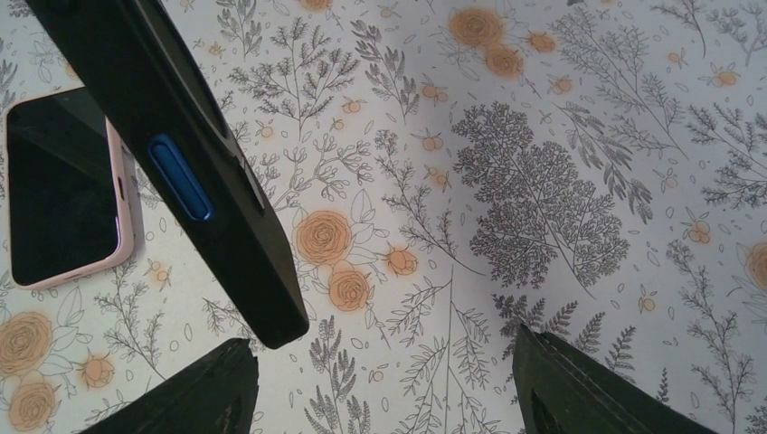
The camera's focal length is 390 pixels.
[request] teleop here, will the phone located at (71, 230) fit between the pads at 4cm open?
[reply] No.
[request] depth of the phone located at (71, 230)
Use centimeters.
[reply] 25.9cm.
